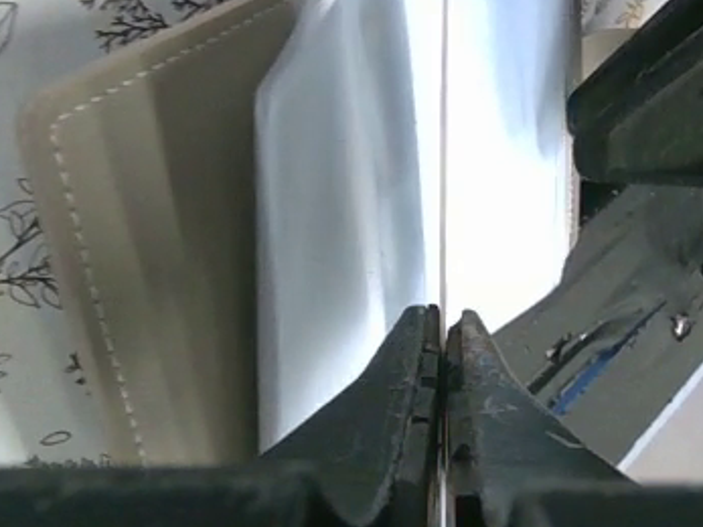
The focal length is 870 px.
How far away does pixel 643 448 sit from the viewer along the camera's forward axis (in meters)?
0.35

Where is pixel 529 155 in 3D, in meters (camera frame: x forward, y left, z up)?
(0.205, -0.043, 0.026)

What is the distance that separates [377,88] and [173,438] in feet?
0.24

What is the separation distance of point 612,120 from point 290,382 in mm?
93

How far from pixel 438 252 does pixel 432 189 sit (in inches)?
0.61

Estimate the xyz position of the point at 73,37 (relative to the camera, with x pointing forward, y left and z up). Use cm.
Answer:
(14.1, 4.3, 3.6)

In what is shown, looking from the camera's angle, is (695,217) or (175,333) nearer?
(175,333)

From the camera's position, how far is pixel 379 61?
0.17m

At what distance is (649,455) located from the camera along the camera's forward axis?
358 mm

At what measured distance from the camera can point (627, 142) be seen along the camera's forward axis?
0.20 metres

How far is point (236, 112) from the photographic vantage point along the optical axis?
15.1 centimetres

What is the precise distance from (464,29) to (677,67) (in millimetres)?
49

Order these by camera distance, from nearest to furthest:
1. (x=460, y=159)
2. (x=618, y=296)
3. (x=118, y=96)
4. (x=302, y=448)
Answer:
(x=302, y=448)
(x=118, y=96)
(x=460, y=159)
(x=618, y=296)

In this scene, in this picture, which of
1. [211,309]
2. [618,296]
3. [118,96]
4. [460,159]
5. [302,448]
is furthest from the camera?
[618,296]

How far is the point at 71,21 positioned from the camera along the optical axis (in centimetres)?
14.0

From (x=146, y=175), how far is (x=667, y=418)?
285mm

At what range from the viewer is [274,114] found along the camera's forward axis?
152 mm

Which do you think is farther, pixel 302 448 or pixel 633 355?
pixel 633 355

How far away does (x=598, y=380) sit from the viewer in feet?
0.98

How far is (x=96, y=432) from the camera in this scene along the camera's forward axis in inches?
6.70

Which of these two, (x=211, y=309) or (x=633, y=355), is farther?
(x=633, y=355)

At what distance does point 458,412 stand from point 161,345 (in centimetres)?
7.0

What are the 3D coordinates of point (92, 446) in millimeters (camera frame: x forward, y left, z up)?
(170, 48, -34)
